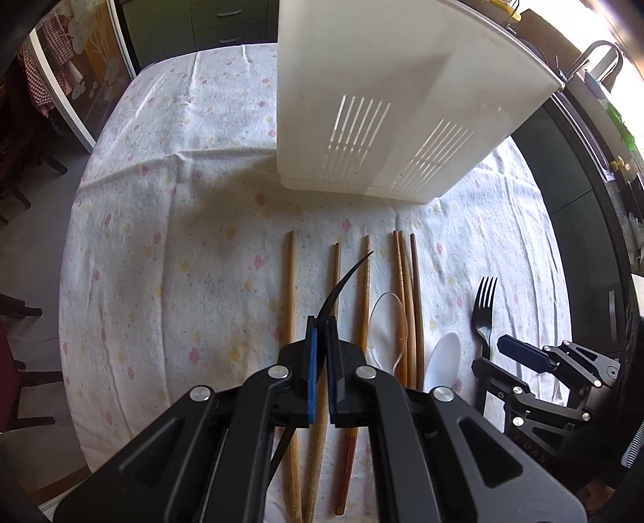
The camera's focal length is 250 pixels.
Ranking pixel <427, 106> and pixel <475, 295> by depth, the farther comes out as pixel <475, 295>.
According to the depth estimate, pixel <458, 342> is 173 mm from the camera.
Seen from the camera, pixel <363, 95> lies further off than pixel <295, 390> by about 23 mm.
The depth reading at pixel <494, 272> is 197 mm.
